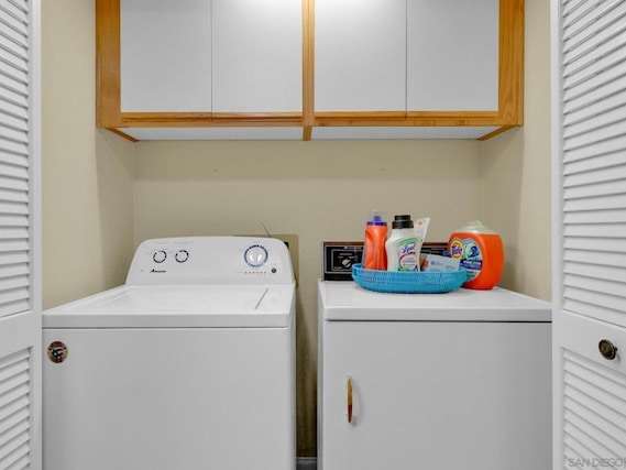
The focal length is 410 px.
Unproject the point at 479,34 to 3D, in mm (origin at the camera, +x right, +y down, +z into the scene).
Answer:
(610, -737, 1534)

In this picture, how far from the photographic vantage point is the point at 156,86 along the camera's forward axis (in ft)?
4.98

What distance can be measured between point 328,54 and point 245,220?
31.5 inches

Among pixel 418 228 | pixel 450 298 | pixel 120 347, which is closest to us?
pixel 120 347

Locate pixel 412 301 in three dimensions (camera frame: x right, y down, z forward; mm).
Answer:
(287, 192, 1207)

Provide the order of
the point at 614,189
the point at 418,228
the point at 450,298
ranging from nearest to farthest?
the point at 614,189
the point at 450,298
the point at 418,228

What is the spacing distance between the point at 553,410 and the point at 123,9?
6.09ft

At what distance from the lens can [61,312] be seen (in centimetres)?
108

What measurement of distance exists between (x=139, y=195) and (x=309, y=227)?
2.66 feet

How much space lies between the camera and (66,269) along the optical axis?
4.39 ft

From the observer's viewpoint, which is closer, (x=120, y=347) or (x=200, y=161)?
(x=120, y=347)

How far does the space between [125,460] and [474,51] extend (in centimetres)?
172

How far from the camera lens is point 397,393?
1.11 meters

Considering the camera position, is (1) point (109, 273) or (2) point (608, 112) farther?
(1) point (109, 273)

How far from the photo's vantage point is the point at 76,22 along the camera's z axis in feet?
4.52

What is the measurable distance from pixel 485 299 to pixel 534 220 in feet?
1.40

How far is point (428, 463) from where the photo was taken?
112cm

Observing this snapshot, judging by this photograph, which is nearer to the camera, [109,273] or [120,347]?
[120,347]

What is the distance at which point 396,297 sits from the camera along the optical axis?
1.26 meters

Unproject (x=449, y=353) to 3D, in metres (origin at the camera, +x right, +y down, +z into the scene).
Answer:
(0.36, 0.32, 1.11)

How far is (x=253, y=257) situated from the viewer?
1665 millimetres

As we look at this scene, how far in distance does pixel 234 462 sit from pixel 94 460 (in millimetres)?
366

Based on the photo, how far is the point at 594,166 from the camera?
2.83 ft
